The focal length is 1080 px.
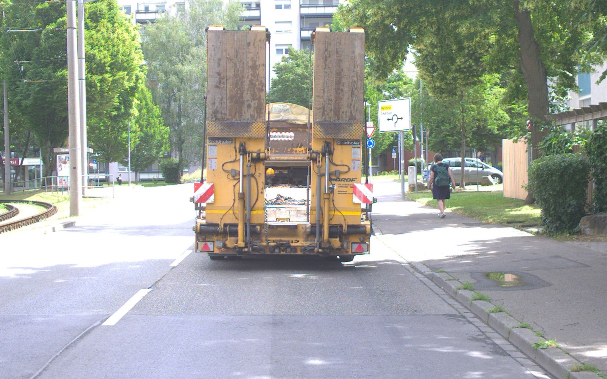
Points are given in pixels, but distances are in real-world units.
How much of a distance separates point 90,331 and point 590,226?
11877mm

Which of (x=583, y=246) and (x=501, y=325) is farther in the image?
(x=583, y=246)

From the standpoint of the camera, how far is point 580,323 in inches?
389

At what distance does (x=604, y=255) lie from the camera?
1651cm

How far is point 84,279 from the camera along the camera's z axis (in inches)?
575

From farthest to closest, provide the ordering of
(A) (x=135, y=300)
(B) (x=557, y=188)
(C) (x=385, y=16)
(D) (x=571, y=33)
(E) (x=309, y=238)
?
1. (D) (x=571, y=33)
2. (C) (x=385, y=16)
3. (B) (x=557, y=188)
4. (E) (x=309, y=238)
5. (A) (x=135, y=300)

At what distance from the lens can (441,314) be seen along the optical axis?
37.1ft

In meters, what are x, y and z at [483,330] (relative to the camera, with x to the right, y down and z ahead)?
(1.74, 1.38, 10.36)

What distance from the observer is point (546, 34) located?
31461 mm

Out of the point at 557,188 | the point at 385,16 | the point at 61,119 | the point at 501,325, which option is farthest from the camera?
the point at 61,119

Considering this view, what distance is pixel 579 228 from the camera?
65.0ft

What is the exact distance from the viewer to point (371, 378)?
7989 mm

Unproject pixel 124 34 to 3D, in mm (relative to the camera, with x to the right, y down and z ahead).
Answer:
(-10302, -8721, 62971)

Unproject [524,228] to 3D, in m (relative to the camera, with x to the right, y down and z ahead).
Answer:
(4.67, 0.89, 22.70)

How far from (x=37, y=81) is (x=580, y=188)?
4774 cm

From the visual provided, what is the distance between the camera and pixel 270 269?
1600 centimetres

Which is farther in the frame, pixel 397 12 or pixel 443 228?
pixel 397 12

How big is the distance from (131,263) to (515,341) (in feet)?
28.2

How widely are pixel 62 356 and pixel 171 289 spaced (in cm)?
486

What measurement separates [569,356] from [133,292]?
6.34 metres

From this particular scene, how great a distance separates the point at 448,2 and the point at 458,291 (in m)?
15.4

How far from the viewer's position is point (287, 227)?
1519cm

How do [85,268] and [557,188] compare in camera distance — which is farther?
[557,188]
